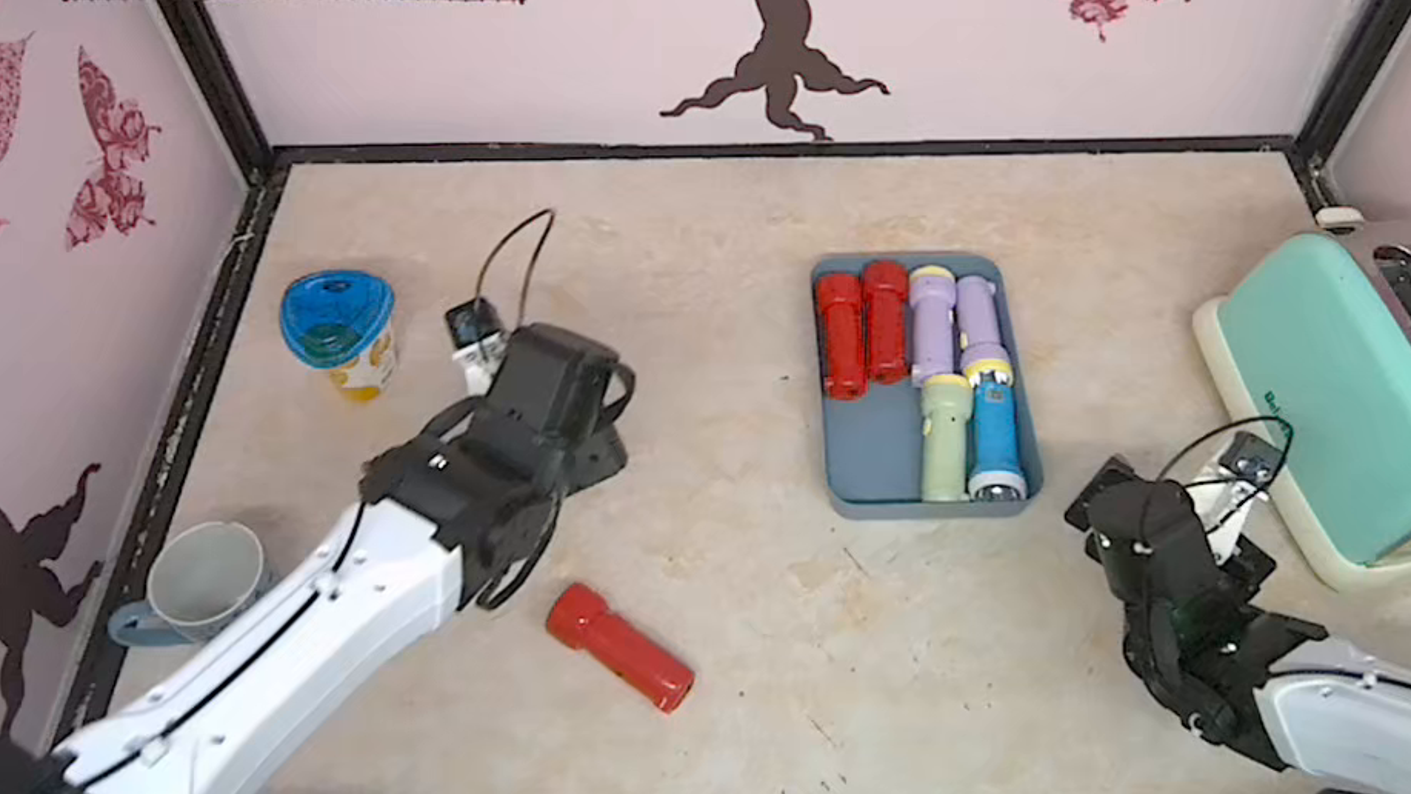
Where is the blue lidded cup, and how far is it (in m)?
(342, 322), 0.966 m
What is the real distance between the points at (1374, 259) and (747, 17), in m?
0.62
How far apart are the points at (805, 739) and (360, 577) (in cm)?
45.2
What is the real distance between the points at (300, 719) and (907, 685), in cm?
52.6
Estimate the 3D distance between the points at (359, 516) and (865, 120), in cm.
82.3
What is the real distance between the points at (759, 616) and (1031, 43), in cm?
66.2
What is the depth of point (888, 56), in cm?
120.9
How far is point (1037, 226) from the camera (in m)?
1.17
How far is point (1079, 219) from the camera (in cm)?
118.3
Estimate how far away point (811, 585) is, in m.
0.92
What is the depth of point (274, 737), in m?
0.47
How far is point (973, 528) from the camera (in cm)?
94.5
